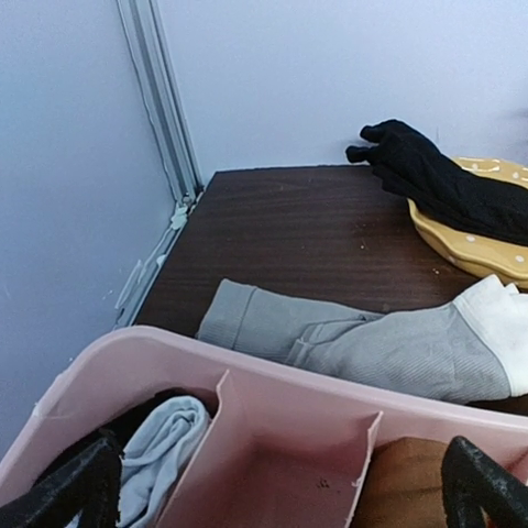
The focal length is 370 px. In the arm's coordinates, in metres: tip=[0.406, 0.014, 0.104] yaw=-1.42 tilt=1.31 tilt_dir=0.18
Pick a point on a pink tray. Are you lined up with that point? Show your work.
Pink tray: at (278, 396)
Going straight down, the gripper lands at: (303, 526)
Error right in the image ≈ -0.003 m
Error up in the image ≈ 0.037 m
Image right, in the arm's axes = (cos(yaw), sin(yaw)) = (cos(-1.42), sin(-1.42)) = (0.150, -0.989)
Image up, in the arm's axes = (-sin(yaw), cos(yaw)) = (0.989, 0.150)
Move = error right × image right + error up × image up = -0.003 × (0.150, -0.989) + 0.037 × (0.989, 0.150) = (0.036, 0.009) m
New position = tip + move = (0.406, 0.014) + (0.036, 0.009) = (0.442, 0.023) m
Length of the move = √(0.036² + 0.009²) = 0.037 m
Lined up (within 0.02 m)? 0.037 ≥ 0.02, so no
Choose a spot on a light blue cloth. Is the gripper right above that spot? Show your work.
Light blue cloth: at (162, 446)
Going straight down, the gripper lands at: (303, 526)
Error right in the image ≈ -0.048 m
Error up in the image ≈ 0.016 m
Image right, in the arm's axes = (cos(yaw), sin(yaw)) = (cos(-1.42), sin(-1.42)) = (0.150, -0.989)
Image up, in the arm's axes = (-sin(yaw), cos(yaw)) = (0.989, 0.150)
Move = error right × image right + error up × image up = -0.048 × (0.150, -0.989) + 0.016 × (0.989, 0.150) = (0.009, 0.050) m
New position = tip + move = (0.406, 0.014) + (0.009, 0.050) = (0.415, 0.064) m
Length of the move = √(0.009² + 0.050²) = 0.051 m
Lined up (within 0.02 m)? 0.051 ≥ 0.02, so no
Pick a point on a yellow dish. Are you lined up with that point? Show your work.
Yellow dish: at (509, 259)
Going straight down, the gripper lands at: (303, 526)
Error right in the image ≈ 0.174 m
Error up in the image ≈ 0.167 m
Image right, in the arm's axes = (cos(yaw), sin(yaw)) = (cos(-1.42), sin(-1.42)) = (0.150, -0.989)
Image up, in the arm's axes = (-sin(yaw), cos(yaw)) = (0.989, 0.150)
Move = error right × image right + error up × image up = 0.174 × (0.150, -0.989) + 0.167 × (0.989, 0.150) = (0.191, -0.147) m
New position = tip + move = (0.406, 0.014) + (0.191, -0.147) = (0.597, -0.133) m
Length of the move = √(0.191² + (-0.147)²) = 0.241 m
Lined up (within 0.02 m)? 0.241 ≥ 0.02, so no
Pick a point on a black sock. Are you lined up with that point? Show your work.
Black sock: at (453, 188)
Going straight down, the gripper lands at: (303, 526)
Error right in the image ≈ 0.149 m
Error up in the image ≈ 0.241 m
Image right, in the arm's axes = (cos(yaw), sin(yaw)) = (cos(-1.42), sin(-1.42)) = (0.150, -0.989)
Image up, in the arm's axes = (-sin(yaw), cos(yaw)) = (0.989, 0.150)
Move = error right × image right + error up × image up = 0.149 × (0.150, -0.989) + 0.241 × (0.989, 0.150) = (0.261, -0.111) m
New position = tip + move = (0.406, 0.014) + (0.261, -0.111) = (0.667, -0.097) m
Length of the move = √(0.261² + (-0.111)²) = 0.284 m
Lined up (within 0.02 m)? 0.284 ≥ 0.02, so no
